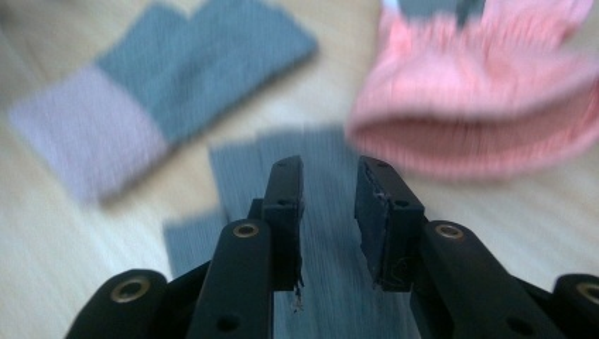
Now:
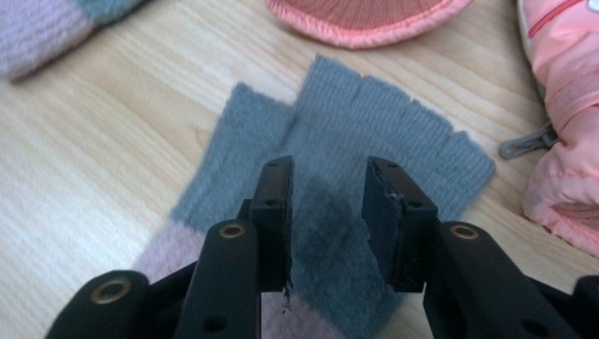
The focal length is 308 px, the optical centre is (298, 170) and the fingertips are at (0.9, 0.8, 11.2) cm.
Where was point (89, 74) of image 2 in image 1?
[166, 193]
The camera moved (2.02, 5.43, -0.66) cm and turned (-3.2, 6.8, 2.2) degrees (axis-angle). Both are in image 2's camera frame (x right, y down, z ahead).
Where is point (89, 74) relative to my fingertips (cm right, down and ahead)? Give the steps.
Same point in image 1: (166, 193)
Lens distortion: small
With the camera's turn undone = (166, 193) rotated by (3.2, -6.8, -2.2) degrees = (121, 183)
Parallax in y = 183 − 74 = 109 px
Pixels from centre = 183 − 170 = 13 px
Depth = (focal length × move down − pixels from centre × move ahead) ÷ parallax = (308 × 5.43 − 13 × (-0.66)) ÷ 109 = (1672.44 − (-8.58)) ÷ 109 = 1681.02 ÷ 109 = 15.4 cm
Right of the camera ≈ -10.6 cm
Down from the camera ≈ -4.9 cm
Offset = (right, down, depth) − fingertips = (-10.6, -4.9, 15.4) − (0.9, 0.8, 11.2) = (-11.5, -5.7, 4.2) cm
Between the fingers? no
